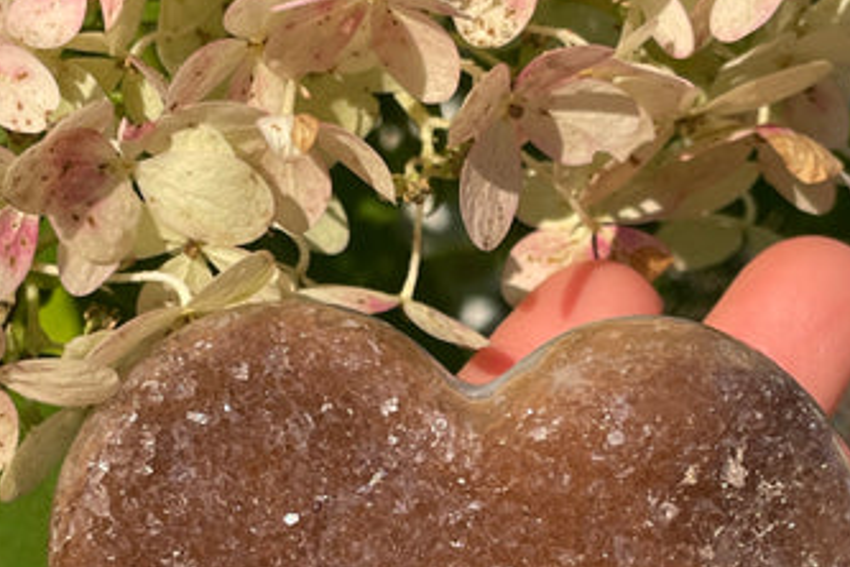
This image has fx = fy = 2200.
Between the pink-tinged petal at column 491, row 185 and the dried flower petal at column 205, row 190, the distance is 31 mm.
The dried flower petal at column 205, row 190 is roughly 14 mm across.
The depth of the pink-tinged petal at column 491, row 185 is 233 mm.
